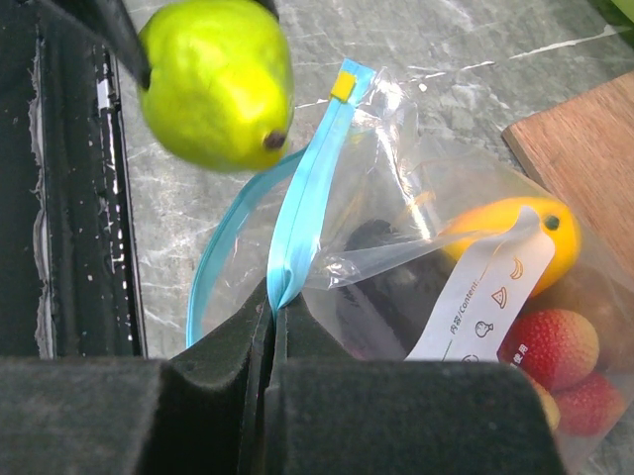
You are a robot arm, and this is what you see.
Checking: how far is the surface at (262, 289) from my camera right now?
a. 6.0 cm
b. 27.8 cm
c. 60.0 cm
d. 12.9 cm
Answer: d
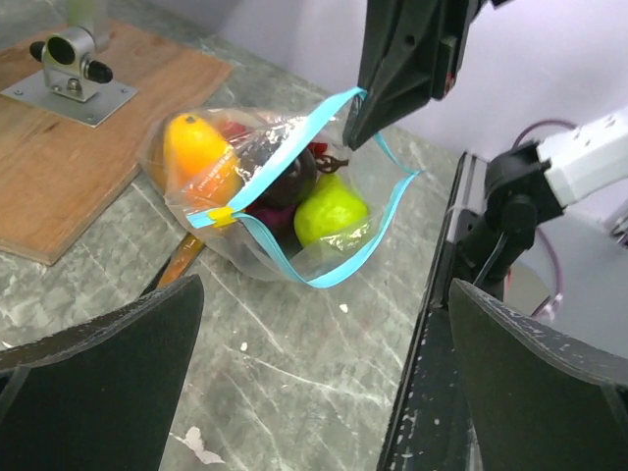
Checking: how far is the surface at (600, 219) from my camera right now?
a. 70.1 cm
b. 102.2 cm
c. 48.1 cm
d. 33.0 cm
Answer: a
